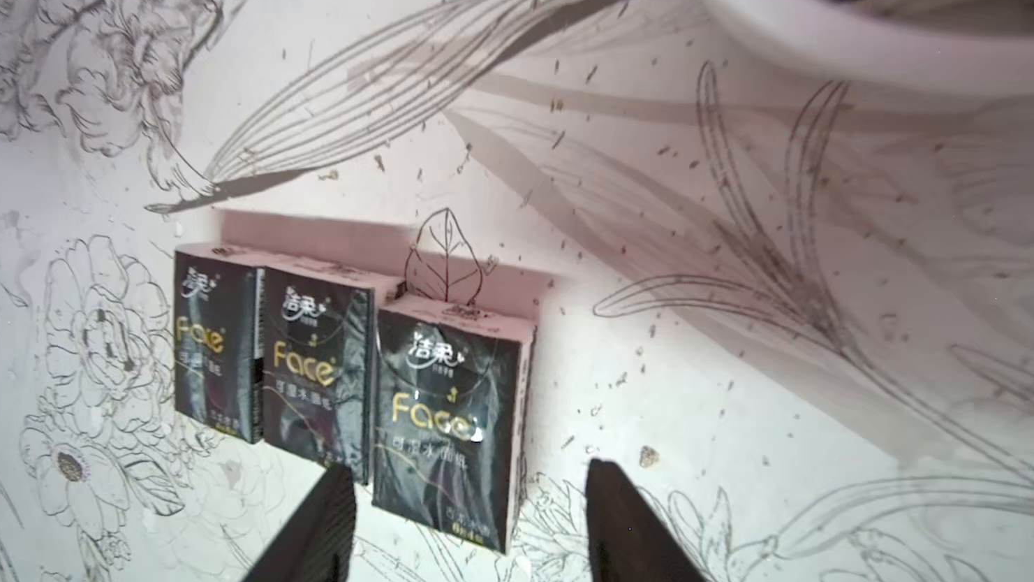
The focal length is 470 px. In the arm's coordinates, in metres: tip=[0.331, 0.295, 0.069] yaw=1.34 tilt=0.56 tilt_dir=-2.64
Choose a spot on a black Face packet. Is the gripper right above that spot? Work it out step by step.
Black Face packet: at (452, 386)
Going straight down, the gripper lands at: (546, 383)
Error right in the picture ≈ -0.023 m
Error up in the picture ≈ 0.003 m
Picture right, in the arm's axes = (cos(yaw), sin(yaw)) = (cos(1.34), sin(1.34)) = (0.229, 0.973)
Picture up, in the arm's axes = (-sin(yaw), cos(yaw)) = (-0.973, 0.229)
Move = error right × picture right + error up × picture up = -0.023 × (0.229, 0.973) + 0.003 × (-0.973, 0.229) = (-0.008, -0.022) m
Target = tip + move = (0.331, 0.295) + (-0.008, -0.022) = (0.323, 0.273) m
Distance to move = √((-0.008)² + (-0.022)²) = 0.023 m
Lined up (within 0.02 m)? 0.023 ≥ 0.02, so no
